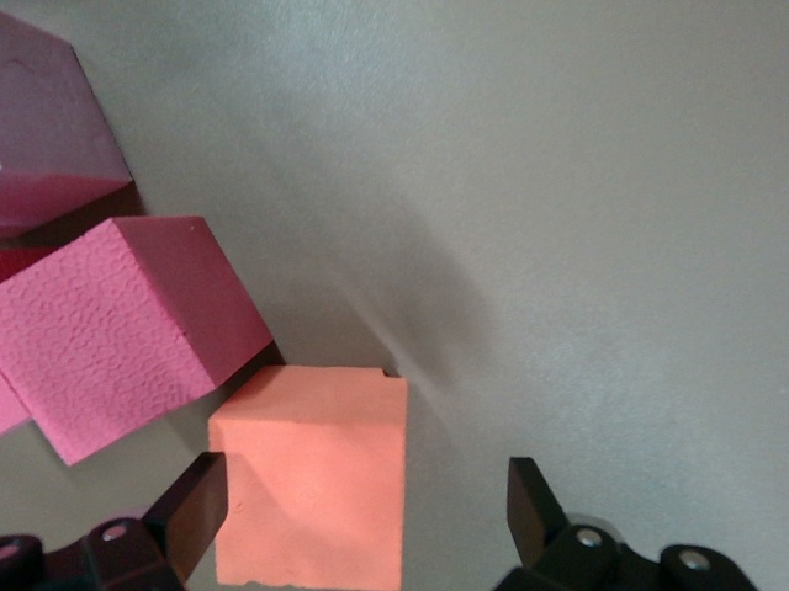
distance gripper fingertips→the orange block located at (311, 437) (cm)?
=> 3.0
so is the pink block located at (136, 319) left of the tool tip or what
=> Yes.
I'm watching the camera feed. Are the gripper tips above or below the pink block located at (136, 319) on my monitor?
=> Below.
